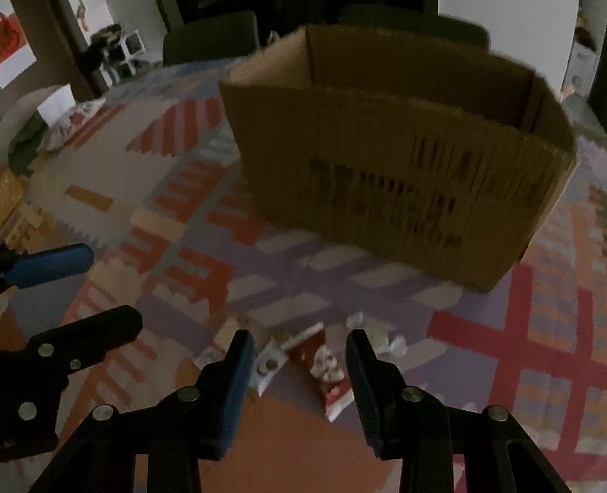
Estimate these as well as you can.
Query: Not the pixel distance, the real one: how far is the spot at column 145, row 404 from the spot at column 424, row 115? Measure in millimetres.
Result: 292mm
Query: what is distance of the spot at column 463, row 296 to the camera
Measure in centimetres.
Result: 22.4cm
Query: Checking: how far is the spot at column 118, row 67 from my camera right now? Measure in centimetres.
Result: 152.7cm
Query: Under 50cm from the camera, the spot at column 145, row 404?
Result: Yes
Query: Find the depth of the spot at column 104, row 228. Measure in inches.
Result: 13.4in
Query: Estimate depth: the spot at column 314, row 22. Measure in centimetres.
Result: 121.7cm
